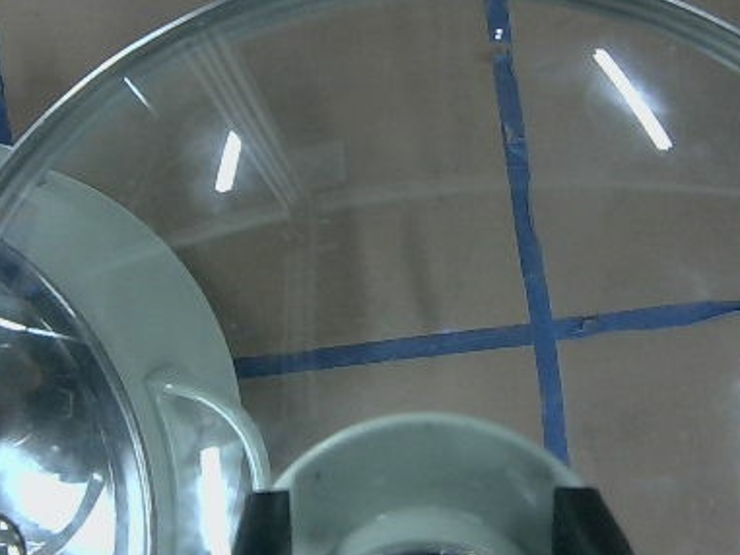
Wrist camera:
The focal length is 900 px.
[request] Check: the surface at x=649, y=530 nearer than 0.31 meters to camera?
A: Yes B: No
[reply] B
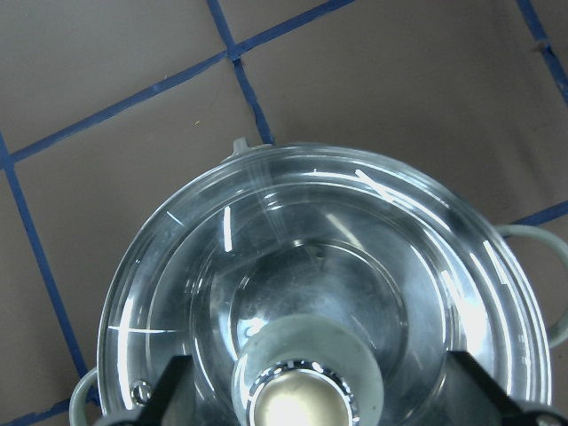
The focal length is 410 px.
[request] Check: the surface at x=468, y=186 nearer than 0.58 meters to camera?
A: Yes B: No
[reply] A
